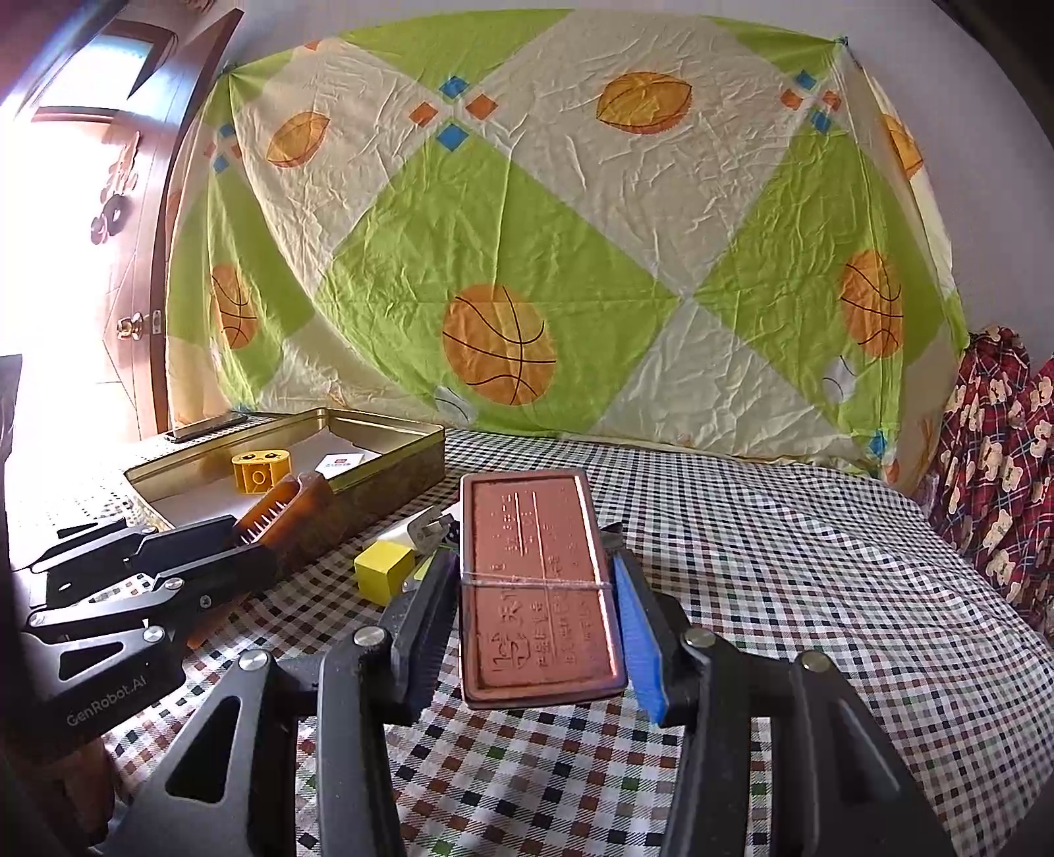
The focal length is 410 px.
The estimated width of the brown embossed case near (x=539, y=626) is 41 millimetres.
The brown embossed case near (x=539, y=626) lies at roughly 99 millimetres from the camera.
